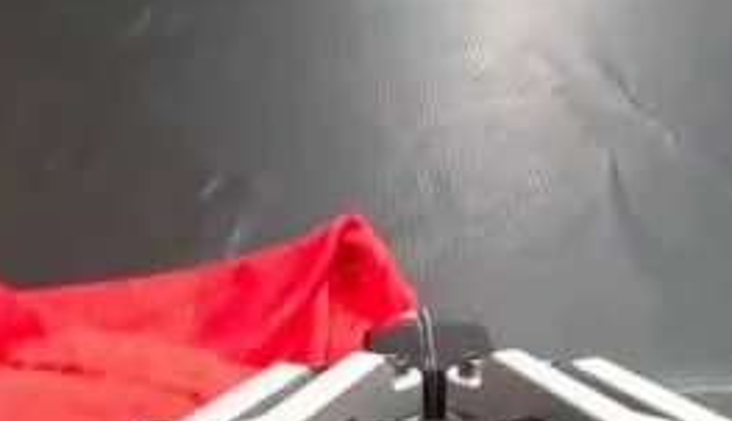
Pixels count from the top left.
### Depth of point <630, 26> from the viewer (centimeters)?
Approx. 41.5 cm.

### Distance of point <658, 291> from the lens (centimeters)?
Approx. 26.0 cm.

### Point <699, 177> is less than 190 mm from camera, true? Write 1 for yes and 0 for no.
0

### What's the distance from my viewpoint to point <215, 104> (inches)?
Approx. 14.3 in.

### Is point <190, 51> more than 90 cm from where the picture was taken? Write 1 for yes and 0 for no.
0

